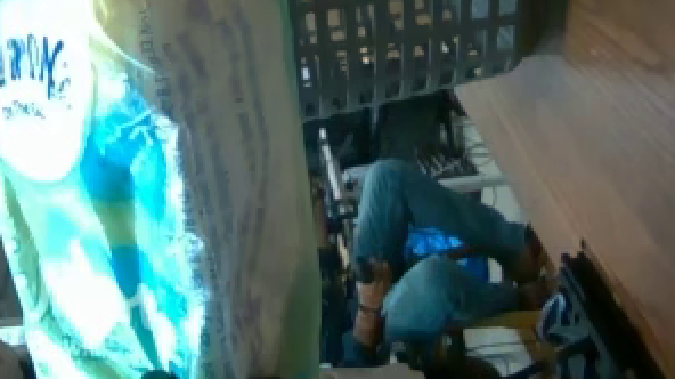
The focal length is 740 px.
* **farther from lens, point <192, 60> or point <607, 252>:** point <607, 252>
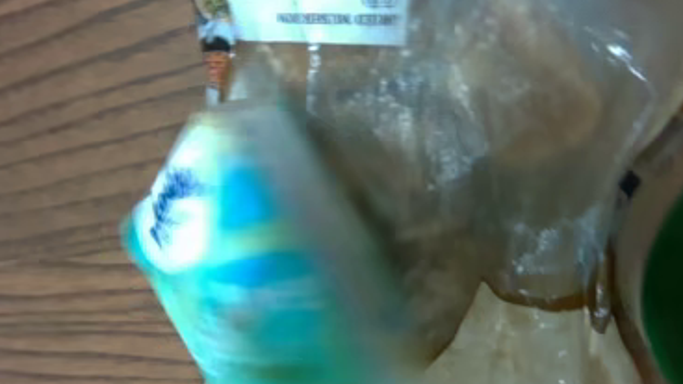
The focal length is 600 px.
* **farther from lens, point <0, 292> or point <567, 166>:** point <0, 292>
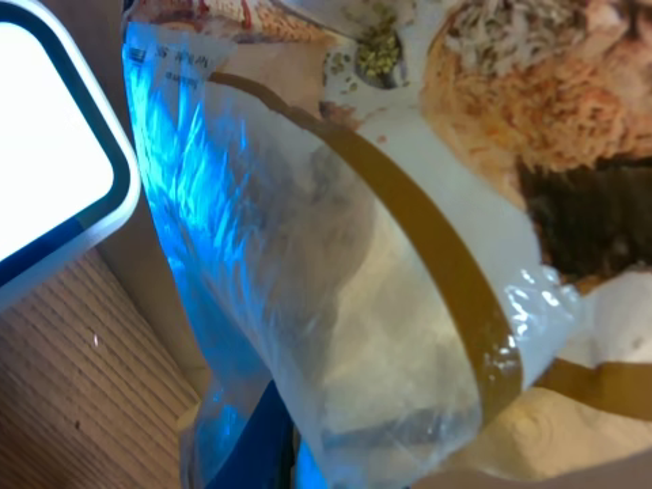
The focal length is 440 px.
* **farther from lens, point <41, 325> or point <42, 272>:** point <41, 325>
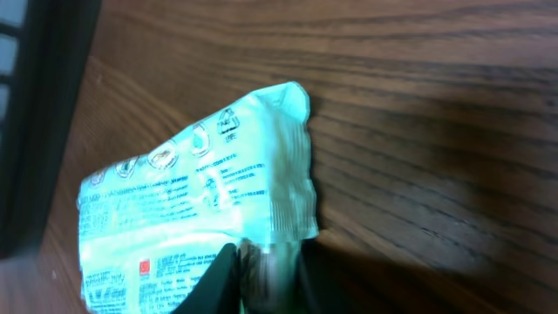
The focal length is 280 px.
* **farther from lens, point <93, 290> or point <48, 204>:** point <48, 204>
